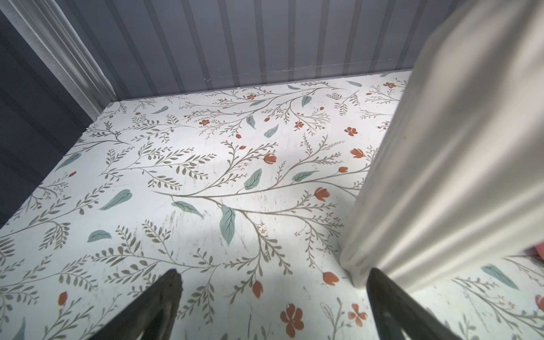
Is the white ribbed vase seen at column 441, row 147 within a radius of 5 cm around the gripper fingertips?
a) Yes
b) No
Answer: b) No
